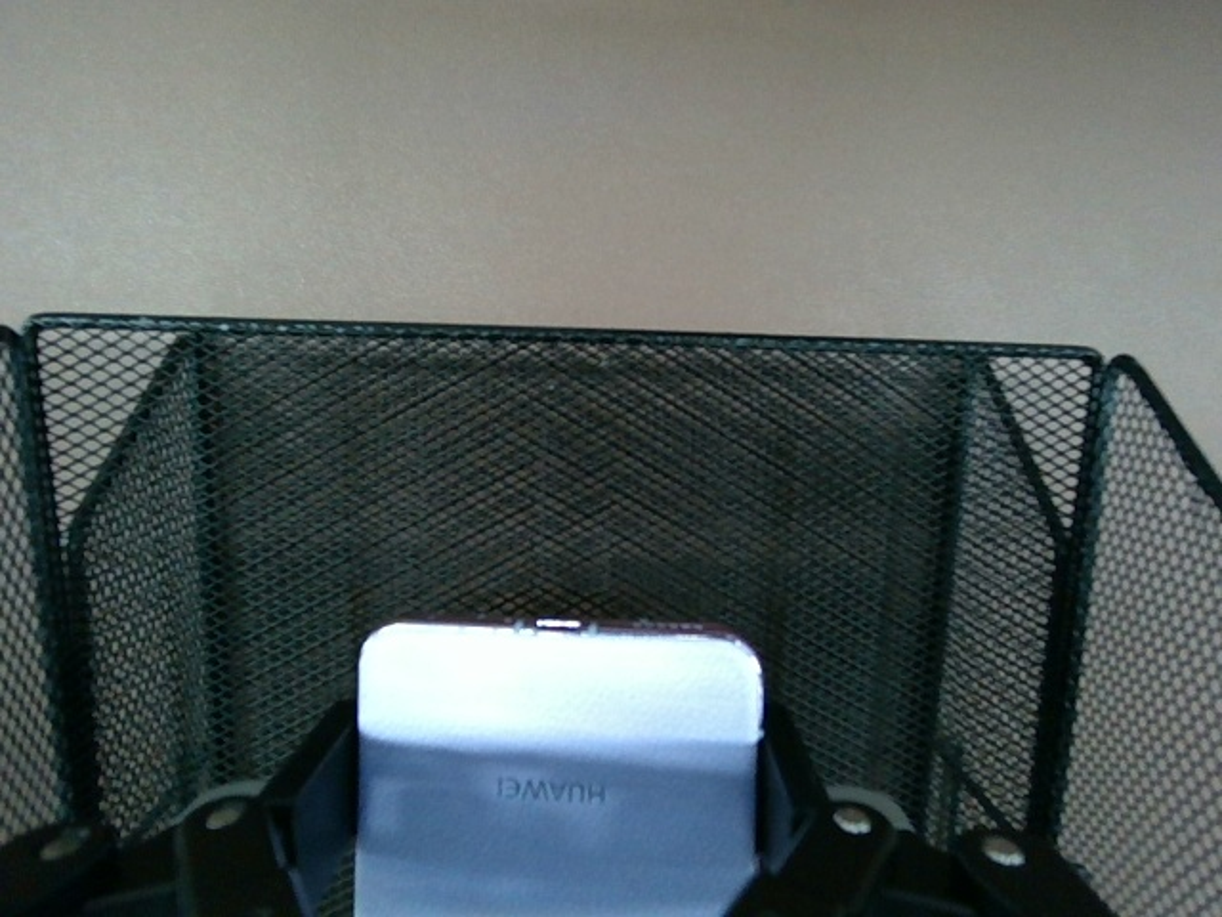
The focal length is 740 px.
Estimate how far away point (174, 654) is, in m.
0.211
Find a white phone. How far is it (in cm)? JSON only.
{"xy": [558, 768], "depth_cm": 12.6}
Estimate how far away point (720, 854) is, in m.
0.126
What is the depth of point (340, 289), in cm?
22.3
